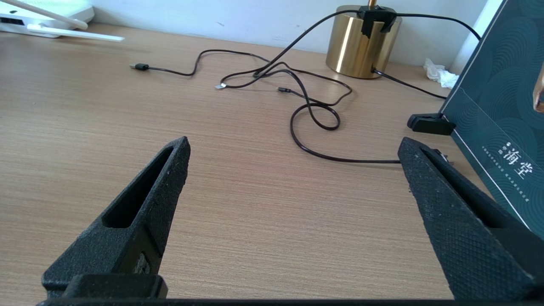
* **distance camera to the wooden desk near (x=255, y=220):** 24.9 centimeters
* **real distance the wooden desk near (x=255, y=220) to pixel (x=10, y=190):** 22.6 centimeters
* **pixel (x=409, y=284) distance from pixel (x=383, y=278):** 2.1 centimeters
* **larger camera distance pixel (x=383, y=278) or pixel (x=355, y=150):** Pixel (x=355, y=150)
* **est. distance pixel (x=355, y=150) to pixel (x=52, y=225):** 32.3 centimeters
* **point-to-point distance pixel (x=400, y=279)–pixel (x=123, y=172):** 27.6 centimeters
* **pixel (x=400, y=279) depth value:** 22.0 centimeters
